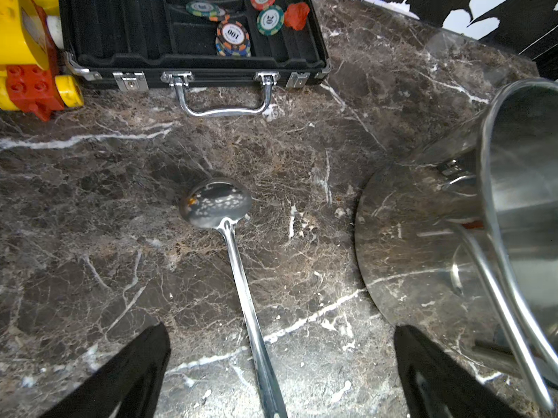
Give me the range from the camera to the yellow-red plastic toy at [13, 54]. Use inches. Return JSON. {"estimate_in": 7.3}
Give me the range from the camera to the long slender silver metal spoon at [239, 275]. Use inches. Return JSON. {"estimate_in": 9.8}
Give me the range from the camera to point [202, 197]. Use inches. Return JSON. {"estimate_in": 9.2}
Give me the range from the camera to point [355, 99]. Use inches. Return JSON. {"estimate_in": 14.3}
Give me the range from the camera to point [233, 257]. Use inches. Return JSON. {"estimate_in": 10.0}
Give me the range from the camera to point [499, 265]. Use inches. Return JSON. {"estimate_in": 5.8}
